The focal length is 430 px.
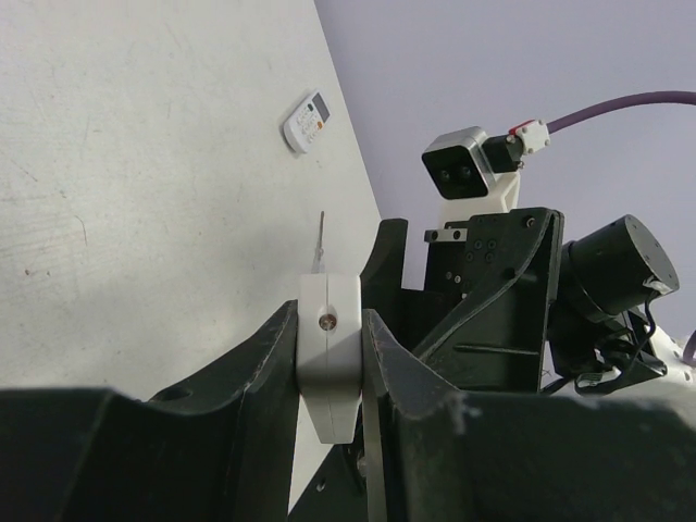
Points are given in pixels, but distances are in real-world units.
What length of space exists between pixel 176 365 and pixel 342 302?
0.234 m

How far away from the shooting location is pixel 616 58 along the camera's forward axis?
618 millimetres

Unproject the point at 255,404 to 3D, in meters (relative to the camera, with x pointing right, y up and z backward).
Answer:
(-0.016, -0.025, -0.077)

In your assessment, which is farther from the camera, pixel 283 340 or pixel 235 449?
pixel 283 340

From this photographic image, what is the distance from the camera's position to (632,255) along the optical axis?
0.839 feet

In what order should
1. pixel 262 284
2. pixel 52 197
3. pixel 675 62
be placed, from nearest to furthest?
pixel 52 197
pixel 262 284
pixel 675 62

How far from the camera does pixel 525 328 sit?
0.223 metres

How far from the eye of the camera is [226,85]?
450 millimetres

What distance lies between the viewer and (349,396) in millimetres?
133

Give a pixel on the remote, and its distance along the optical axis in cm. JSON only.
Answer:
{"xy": [307, 122], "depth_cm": 55.4}

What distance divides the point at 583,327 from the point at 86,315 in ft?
1.126

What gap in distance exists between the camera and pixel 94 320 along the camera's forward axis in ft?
0.882

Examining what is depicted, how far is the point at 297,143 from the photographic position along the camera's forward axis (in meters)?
0.526

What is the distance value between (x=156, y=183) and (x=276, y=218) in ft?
0.527

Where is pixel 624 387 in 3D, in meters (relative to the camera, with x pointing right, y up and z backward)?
(0.220, -0.096, -0.333)

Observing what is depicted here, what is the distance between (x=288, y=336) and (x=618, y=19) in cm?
73.8

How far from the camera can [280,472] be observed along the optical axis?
10.3 cm

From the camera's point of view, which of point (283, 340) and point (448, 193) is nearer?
point (283, 340)
